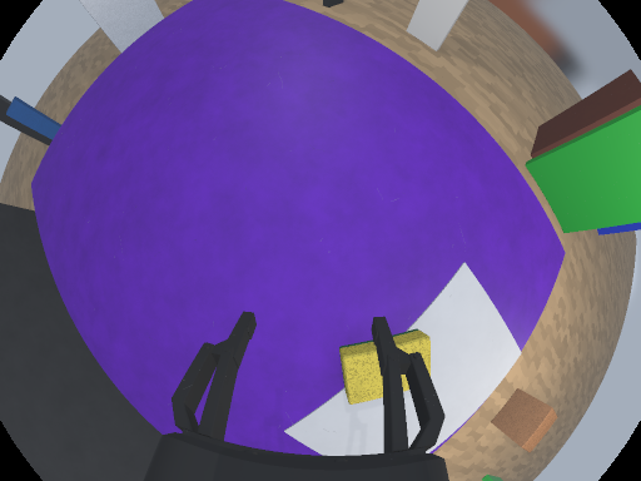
[request] I want the one farther from the camera, the sponge at <367, 365> or the point at <453, 267>. Tell me briefly.
[reply] The point at <453, 267> is further away.
[request] In this picture, how far from the camera is the point at <122, 129>? Tell me briefly.
[reply] 28.3 centimeters or so.
[request] Looking at this photo, what's the depth of the point at <142, 119>? Tell me briefly.
[reply] About 28.6 centimeters.
[request] Is the camera closer to the point at <332, 1> than to the point at <553, 169>?
[reply] Nope
[request] Compare the point at <478, 164> with the point at <169, 352>: which one is closer to the camera? Tell me briefly.
[reply] Should be the point at <169, 352>.
[request] In three-dimensional space, how far apart are the sponge at <367, 365> and the point at <478, 164>? Tell me briefly.
[reply] roughly 35.3 centimeters
